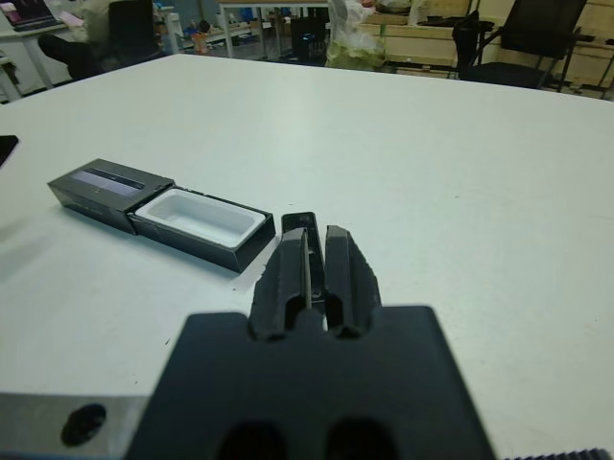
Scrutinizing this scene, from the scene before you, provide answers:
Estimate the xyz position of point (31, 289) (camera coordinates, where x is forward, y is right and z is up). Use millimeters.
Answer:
(195, -200, -31)

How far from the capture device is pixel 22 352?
0.16 m

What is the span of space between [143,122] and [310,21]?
4.14 metres

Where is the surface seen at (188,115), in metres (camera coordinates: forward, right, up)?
(0.444, -0.201, 0.204)

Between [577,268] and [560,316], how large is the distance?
0.05 m

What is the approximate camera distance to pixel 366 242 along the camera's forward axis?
0.22 metres

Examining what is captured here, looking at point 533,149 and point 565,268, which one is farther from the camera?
point 533,149

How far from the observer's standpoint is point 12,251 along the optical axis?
0.23 metres

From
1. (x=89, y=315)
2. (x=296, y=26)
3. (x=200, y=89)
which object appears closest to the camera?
(x=89, y=315)

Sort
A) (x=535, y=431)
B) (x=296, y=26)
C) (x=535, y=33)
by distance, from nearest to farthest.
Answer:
(x=535, y=431), (x=535, y=33), (x=296, y=26)

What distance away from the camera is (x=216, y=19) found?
4.45m

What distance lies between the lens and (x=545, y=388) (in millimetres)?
139

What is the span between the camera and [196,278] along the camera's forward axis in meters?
0.20

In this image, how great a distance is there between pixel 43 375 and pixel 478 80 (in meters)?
2.29

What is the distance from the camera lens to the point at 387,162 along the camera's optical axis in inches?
12.38

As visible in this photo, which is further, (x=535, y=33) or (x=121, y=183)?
(x=535, y=33)

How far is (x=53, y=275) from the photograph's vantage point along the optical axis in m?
0.20

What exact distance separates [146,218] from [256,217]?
8.5 centimetres

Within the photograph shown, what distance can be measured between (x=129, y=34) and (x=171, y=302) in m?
2.28

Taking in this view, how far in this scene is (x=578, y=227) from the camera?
22.5cm

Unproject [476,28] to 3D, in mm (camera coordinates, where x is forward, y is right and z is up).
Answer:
(1706, 971, 1330)

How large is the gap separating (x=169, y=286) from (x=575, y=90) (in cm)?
283.0

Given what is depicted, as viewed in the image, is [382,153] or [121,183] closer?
[121,183]
